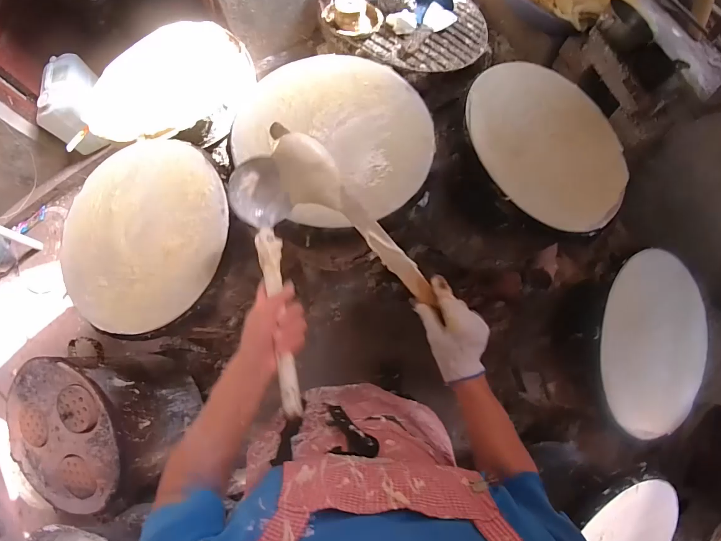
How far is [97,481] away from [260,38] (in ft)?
5.50

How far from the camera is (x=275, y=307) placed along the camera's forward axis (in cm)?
45.1

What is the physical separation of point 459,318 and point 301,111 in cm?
46.8

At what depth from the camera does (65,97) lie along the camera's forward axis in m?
1.06

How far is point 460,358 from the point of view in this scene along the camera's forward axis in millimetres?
508

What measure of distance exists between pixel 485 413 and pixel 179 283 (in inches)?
20.94

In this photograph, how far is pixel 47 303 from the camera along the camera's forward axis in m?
1.38

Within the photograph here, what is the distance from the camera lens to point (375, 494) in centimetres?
29.2

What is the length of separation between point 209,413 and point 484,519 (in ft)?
1.02

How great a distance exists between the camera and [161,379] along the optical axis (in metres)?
0.87

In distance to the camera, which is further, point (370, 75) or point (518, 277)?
point (518, 277)

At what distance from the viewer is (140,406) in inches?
27.42

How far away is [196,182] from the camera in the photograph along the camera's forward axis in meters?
0.65

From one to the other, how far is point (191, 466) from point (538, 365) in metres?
0.87

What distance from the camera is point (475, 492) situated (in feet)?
1.00

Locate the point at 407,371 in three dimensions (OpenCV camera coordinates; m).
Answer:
(0.177, 0.360, 1.340)

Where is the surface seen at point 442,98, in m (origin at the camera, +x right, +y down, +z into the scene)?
(0.275, -0.537, 1.105)

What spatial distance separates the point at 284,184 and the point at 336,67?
0.35 meters

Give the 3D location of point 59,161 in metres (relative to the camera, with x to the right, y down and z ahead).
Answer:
(-1.459, -0.580, 1.406)
